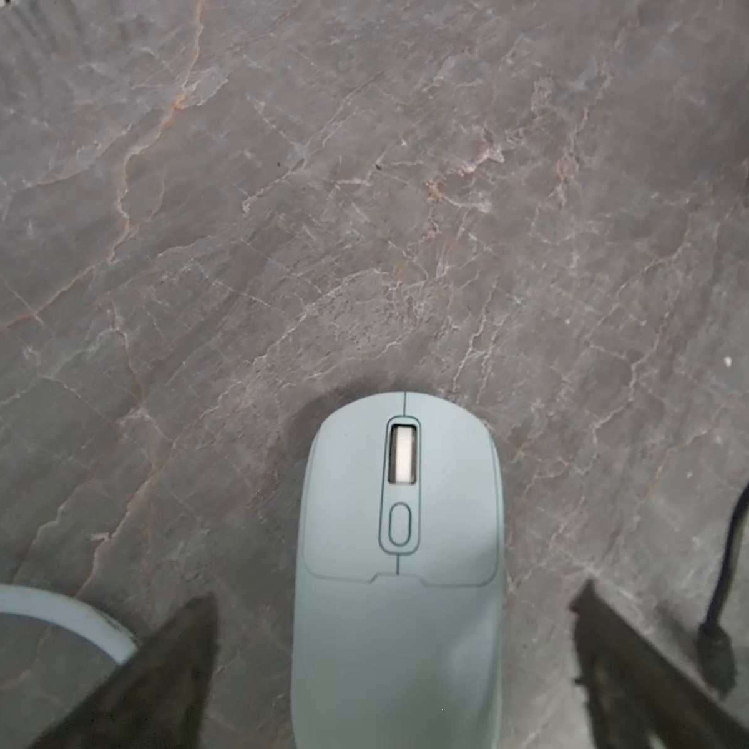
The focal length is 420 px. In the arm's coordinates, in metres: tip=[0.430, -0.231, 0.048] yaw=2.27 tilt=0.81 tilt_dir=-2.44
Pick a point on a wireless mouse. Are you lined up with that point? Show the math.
Wireless mouse: pixel (397, 635)
Where the gripper would land if it went straight down: (393, 609)
Error right in the picture ~ 0.000 m
Error up in the picture ~ -0.006 m
Picture right, in the arm's axes = (cos(yaw), sin(yaw)) = (cos(2.27), sin(2.27)) = (-0.644, 0.765)
Picture up, in the arm's axes = (-sin(yaw), cos(yaw)) = (-0.765, -0.644)
Move = error right * picture right + error up * picture up = 0.000 * (-0.644, 0.765) + (-0.006) * (-0.765, -0.644) = (0.005, 0.004) m
Goal = tip + move = (0.430, -0.231) + (0.005, 0.004) = (0.435, -0.227) m
Length of the move = sqrt(0.005**2 + 0.004**2) = 0.006 m
Lined up (within 0.02 m)? 0.006 < 0.02, so yes
